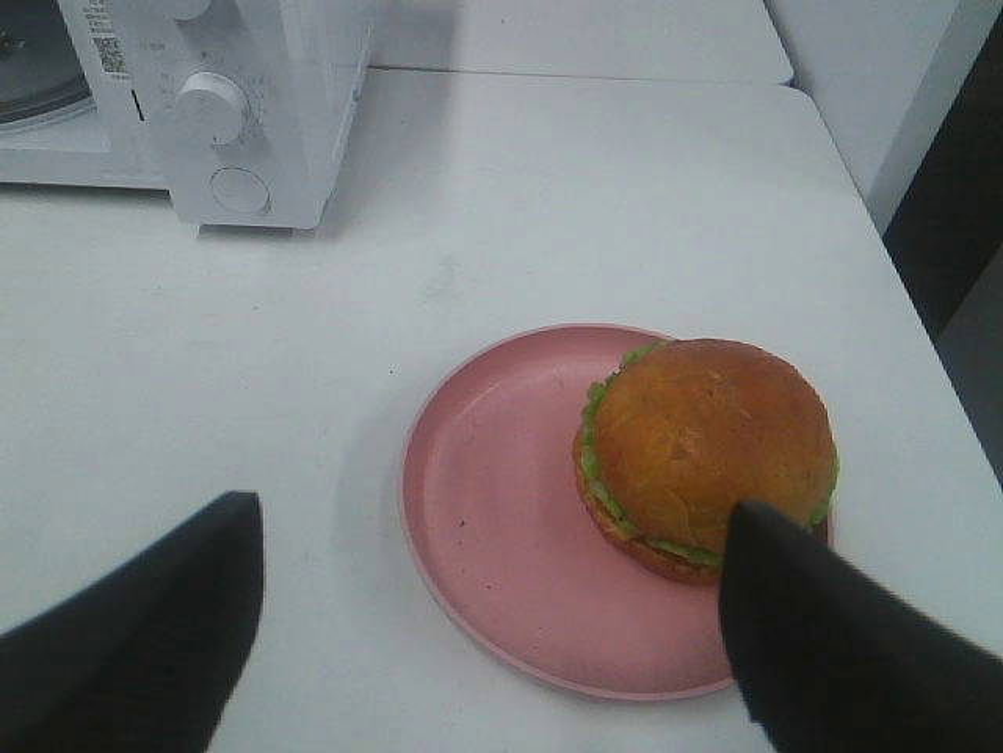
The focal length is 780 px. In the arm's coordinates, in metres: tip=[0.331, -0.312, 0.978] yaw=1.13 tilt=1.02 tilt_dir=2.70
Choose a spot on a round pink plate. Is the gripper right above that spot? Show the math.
Round pink plate: at (488, 502)
Going straight down, the gripper lands: below the picture
Error right in the picture ~ 0.001 m
Error up in the picture ~ 0.127 m
Picture right, in the arm's axes = (cos(yaw), sin(yaw)) = (cos(1.13), sin(1.13)) = (0.427, 0.904)
Picture up, in the arm's axes = (-sin(yaw), cos(yaw)) = (-0.904, 0.427)
Move = error right * picture right + error up * picture up = 0.001 * (0.427, 0.904) + 0.127 * (-0.904, 0.427) = (-0.114, 0.055) m
Target = tip + move = (0.331, -0.312) + (-0.114, 0.055) = (0.217, -0.257) m
Distance to move = sqrt((-0.114)**2 + 0.055**2) = 0.127 m
Lined up (within 0.02 m)? 0.127 >= 0.02, so no
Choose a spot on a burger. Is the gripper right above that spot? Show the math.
Burger: at (706, 447)
Going straight down, the gripper lands: below the picture
Error right in the picture ~ 0.086 m
Error up in the picture ~ 0.108 m
Picture right, in the arm's axes = (cos(yaw), sin(yaw)) = (cos(1.13), sin(1.13)) = (0.427, 0.904)
Picture up, in the arm's axes = (-sin(yaw), cos(yaw)) = (-0.904, 0.427)
Move = error right * picture right + error up * picture up = 0.086 * (0.427, 0.904) + 0.108 * (-0.904, 0.427) = (-0.061, 0.124) m
Target = tip + move = (0.331, -0.312) + (-0.061, 0.124) = (0.270, -0.188) m
Distance to move = sqrt((-0.061)**2 + 0.124**2) = 0.138 m
Lined up (within 0.02 m)? 0.138 >= 0.02, so no
